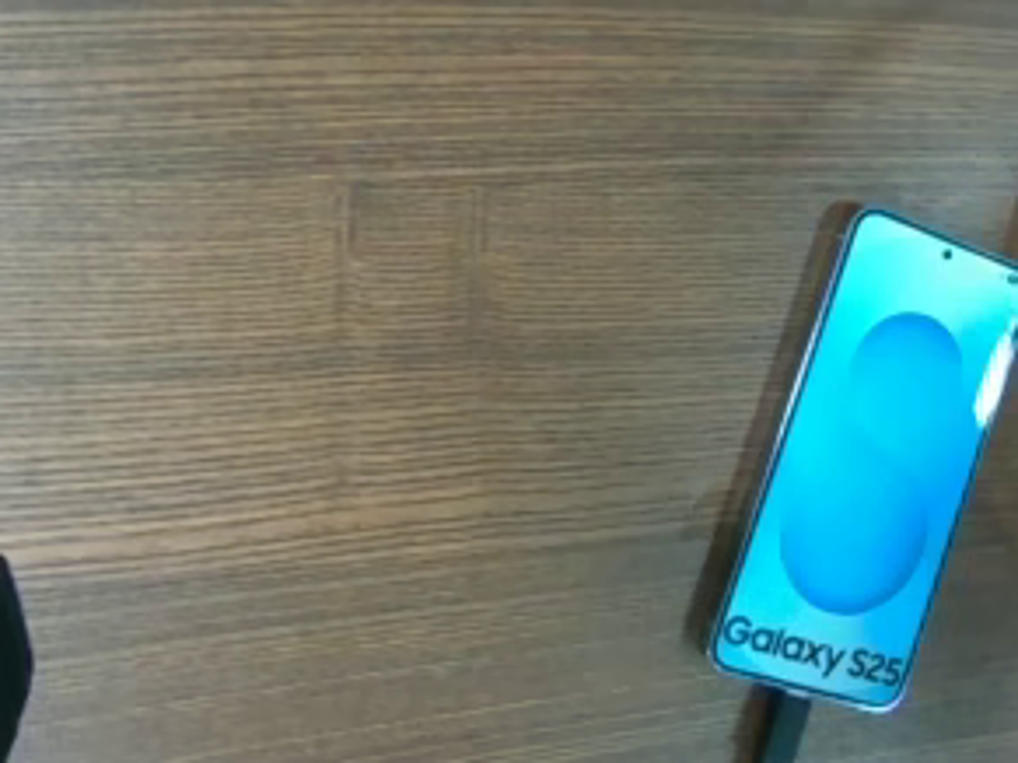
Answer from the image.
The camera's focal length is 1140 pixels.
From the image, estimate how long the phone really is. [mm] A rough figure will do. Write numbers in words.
One hundred forty-five millimetres.
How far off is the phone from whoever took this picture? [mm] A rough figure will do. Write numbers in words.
Three hundred fifty-one millimetres.
